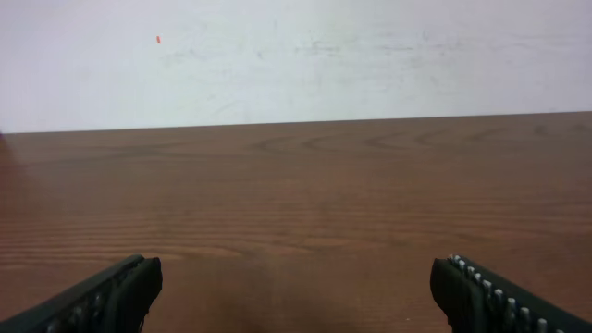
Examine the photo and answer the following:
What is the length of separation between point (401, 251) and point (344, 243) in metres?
0.061

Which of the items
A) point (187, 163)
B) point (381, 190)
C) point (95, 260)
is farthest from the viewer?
point (187, 163)

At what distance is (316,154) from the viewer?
50.3 cm

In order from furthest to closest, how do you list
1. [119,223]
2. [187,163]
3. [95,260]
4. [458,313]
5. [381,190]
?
[187,163], [381,190], [119,223], [95,260], [458,313]

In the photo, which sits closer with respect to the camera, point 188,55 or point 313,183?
point 313,183

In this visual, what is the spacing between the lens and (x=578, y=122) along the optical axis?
0.605 m

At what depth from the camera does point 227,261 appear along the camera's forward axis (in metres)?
0.311

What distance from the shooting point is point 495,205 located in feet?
1.263

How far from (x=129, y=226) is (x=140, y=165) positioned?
150 millimetres

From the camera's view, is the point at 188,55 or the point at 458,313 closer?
the point at 458,313

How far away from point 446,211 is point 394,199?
64 mm

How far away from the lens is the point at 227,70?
55.4 cm

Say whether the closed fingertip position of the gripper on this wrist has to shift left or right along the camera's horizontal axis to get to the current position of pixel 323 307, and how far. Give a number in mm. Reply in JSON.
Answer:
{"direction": "right", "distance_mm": 23}

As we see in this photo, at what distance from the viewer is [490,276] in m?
0.077

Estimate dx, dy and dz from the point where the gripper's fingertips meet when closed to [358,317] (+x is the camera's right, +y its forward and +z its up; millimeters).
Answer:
(53, 163, -97)

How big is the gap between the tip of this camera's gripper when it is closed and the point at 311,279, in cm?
21.1

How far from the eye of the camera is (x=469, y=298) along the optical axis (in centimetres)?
8.0

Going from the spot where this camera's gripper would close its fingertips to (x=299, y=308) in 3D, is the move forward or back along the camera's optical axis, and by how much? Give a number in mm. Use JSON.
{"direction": "forward", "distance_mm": 171}

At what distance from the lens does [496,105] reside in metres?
0.629

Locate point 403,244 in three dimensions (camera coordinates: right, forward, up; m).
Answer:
(0.116, 0.330, -0.086)

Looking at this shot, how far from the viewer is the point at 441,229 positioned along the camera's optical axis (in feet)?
1.141

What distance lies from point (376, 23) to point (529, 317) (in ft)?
1.833

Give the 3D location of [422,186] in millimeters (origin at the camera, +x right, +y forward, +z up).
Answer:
(174, 422, -28)

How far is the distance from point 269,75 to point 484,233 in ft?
1.399

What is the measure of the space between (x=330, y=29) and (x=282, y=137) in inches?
8.29

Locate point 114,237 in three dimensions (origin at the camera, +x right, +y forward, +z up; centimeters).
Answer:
(-21.1, 34.1, -8.1)

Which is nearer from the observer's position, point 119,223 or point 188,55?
point 119,223
